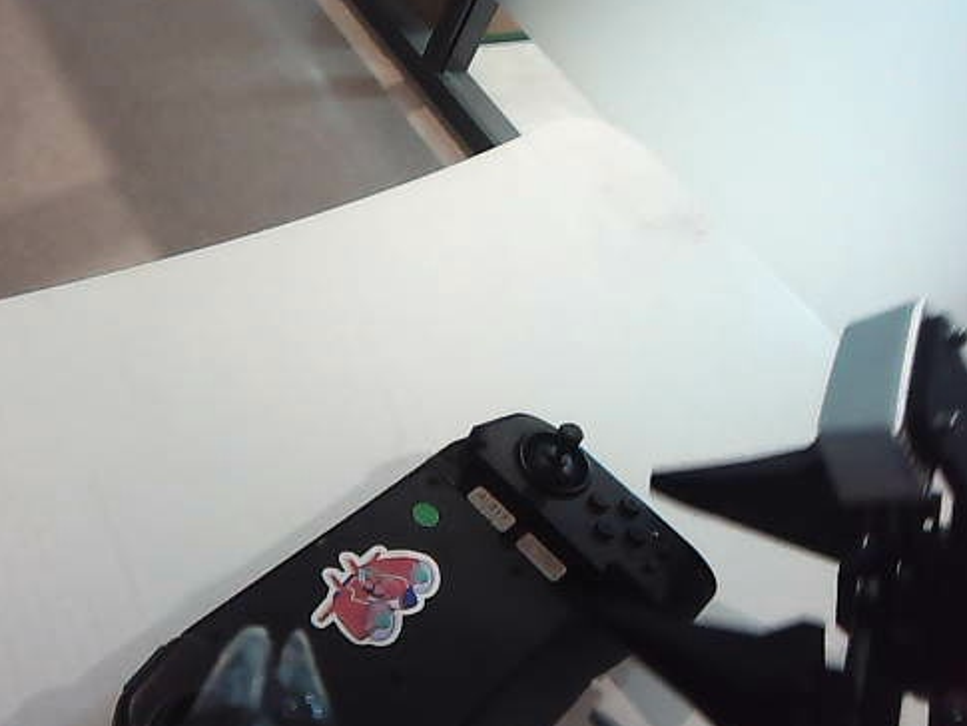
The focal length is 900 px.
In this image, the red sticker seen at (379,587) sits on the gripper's right.
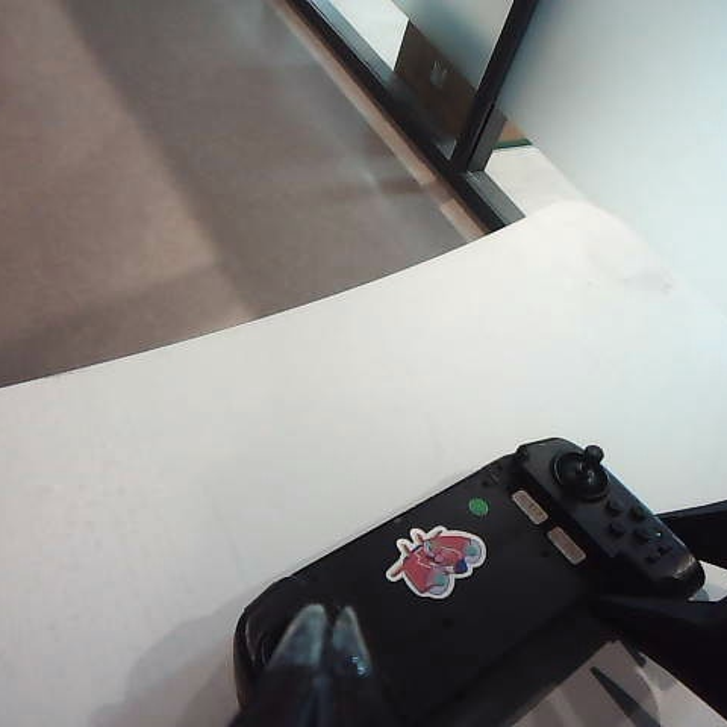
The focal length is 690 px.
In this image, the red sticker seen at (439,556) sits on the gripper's right.
